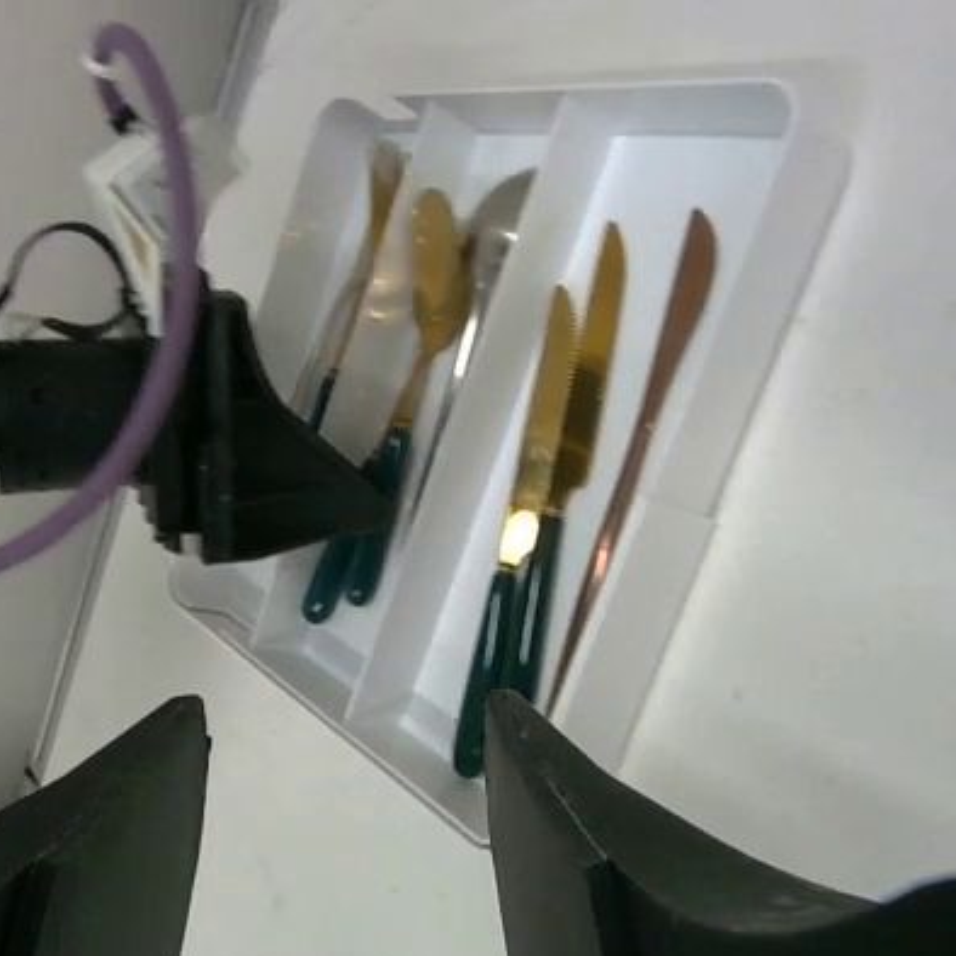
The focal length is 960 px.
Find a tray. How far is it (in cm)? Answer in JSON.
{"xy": [738, 146], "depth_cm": 33.2}
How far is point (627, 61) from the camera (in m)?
0.377
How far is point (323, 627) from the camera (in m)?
0.468
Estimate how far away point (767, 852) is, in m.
0.298
